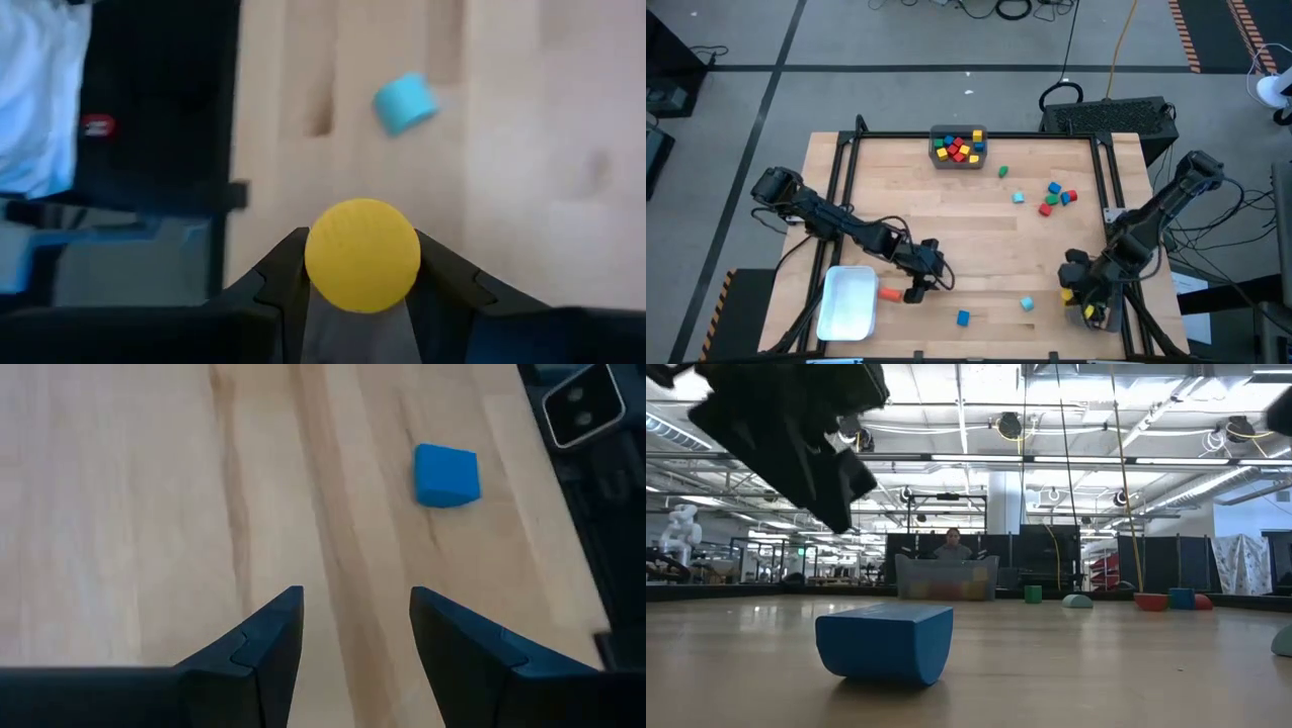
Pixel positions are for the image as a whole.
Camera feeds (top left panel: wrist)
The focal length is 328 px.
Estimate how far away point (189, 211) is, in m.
0.295
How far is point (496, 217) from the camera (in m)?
0.205
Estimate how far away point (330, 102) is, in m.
0.252
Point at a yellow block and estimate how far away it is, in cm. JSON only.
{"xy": [363, 254], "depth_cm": 8.2}
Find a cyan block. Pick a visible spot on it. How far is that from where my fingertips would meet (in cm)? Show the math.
Where the fingertips would meet: pixel (356, 240), depth ≈ 10.9 cm
Cyan block: pixel (404, 103), depth ≈ 21.4 cm
Forward = object depth - fingertip depth = 21.4 - 10.9 = 10.5 cm
Right of the fingertips ≈ 4.3 cm
Down from the fingertips ≈ -7.1 cm
Distance = sqrt(forward^2 + right^2 + down^2) = sqrt(10.5^2 + 4.3^2 + (-7.1)^2) = 13.4 cm
